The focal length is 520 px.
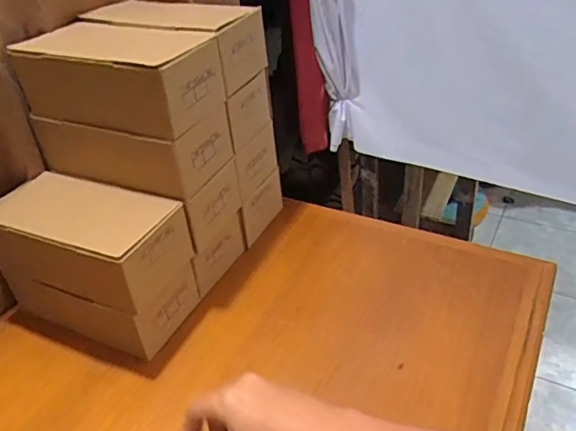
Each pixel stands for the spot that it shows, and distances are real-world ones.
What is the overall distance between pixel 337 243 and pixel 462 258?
0.210 meters

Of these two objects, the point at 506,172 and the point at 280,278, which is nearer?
the point at 280,278

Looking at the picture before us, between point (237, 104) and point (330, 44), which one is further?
point (330, 44)

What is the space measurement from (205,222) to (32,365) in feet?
1.063

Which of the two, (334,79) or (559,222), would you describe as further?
(559,222)

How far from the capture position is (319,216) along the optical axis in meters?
0.992

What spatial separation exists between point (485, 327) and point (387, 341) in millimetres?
152

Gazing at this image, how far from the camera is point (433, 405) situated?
701 mm

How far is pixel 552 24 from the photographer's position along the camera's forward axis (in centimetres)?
77.0

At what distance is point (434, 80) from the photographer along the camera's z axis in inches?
49.71

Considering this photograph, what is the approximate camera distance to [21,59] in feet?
2.335

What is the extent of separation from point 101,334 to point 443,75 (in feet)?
3.113

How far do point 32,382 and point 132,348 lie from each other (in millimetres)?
141

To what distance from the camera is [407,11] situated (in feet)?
3.631

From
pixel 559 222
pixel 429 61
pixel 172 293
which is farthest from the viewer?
pixel 559 222

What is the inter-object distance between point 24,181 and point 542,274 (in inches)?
32.13

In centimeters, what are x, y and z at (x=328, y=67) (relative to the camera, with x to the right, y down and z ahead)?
(9.0, -33.2, 116.4)

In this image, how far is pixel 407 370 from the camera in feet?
2.358

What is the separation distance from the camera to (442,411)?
0.697 metres

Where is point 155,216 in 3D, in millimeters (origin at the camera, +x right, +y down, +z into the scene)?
(-179, 2, 700)

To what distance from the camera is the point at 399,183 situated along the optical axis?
182.6 centimetres

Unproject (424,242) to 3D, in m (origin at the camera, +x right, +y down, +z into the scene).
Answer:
(0.238, 0.046, 0.907)

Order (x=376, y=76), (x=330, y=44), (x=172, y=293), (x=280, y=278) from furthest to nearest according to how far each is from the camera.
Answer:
(x=376, y=76)
(x=330, y=44)
(x=280, y=278)
(x=172, y=293)
